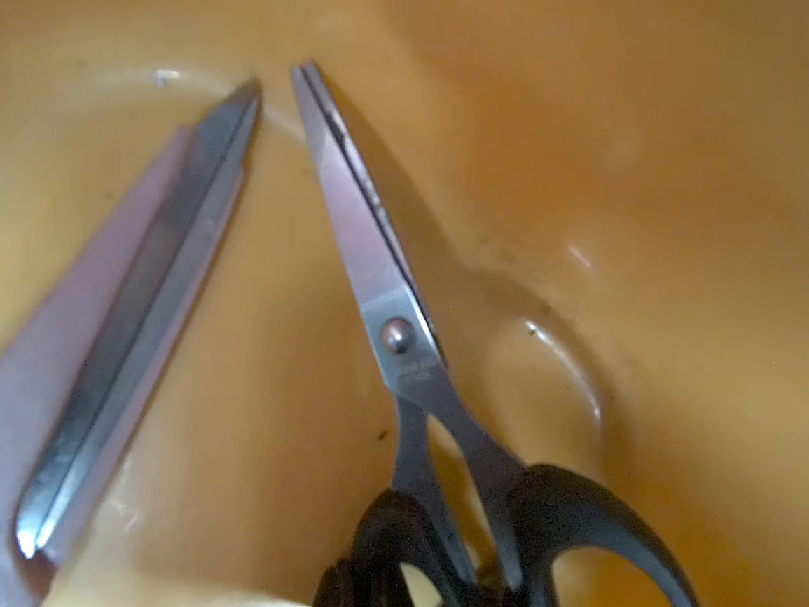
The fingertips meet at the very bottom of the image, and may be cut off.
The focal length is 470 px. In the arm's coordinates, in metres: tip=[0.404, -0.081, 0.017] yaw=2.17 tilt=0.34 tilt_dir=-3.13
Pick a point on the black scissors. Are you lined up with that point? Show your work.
Black scissors: at (394, 310)
Going straight down, the gripper lands at: (358, 569)
Error right in the picture ≈ 0.006 m
Error up in the picture ≈ 0.053 m
Picture right, in the arm's axes = (cos(yaw), sin(yaw)) = (cos(2.17), sin(2.17)) = (-0.564, 0.826)
Picture up, in the arm's axes = (-sin(yaw), cos(yaw)) = (-0.826, -0.564)
Move = error right × picture right + error up × picture up = 0.006 × (-0.564, 0.826) + 0.053 × (-0.826, -0.564) = (-0.047, -0.025) m
Target = tip + move = (0.404, -0.081) + (-0.047, -0.025) = (0.357, -0.106) m
Distance to move = √((-0.047)² + (-0.025)²) = 0.053 m
Lined up (within 0.02 m)? 0.053 ≥ 0.02, so no
